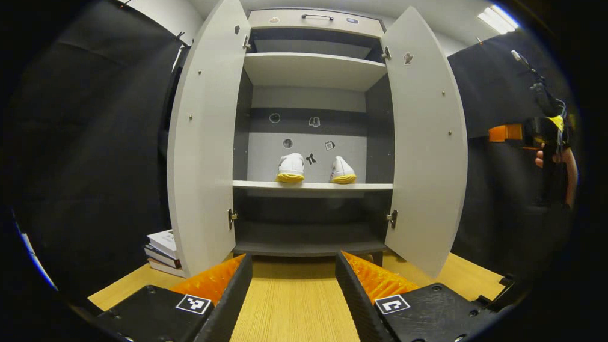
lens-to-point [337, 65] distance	56.5 cm
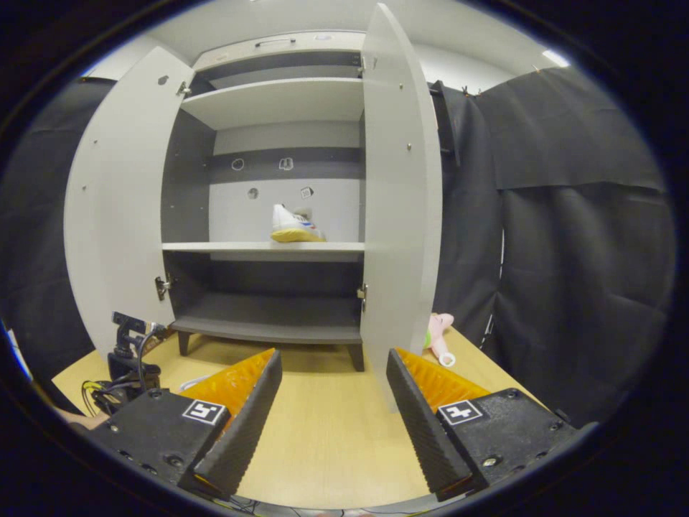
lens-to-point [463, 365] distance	51.2 cm
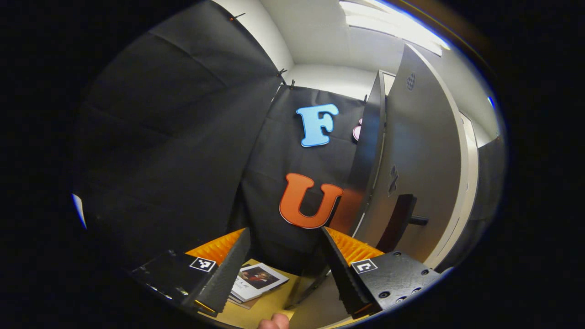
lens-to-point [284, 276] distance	44.6 cm
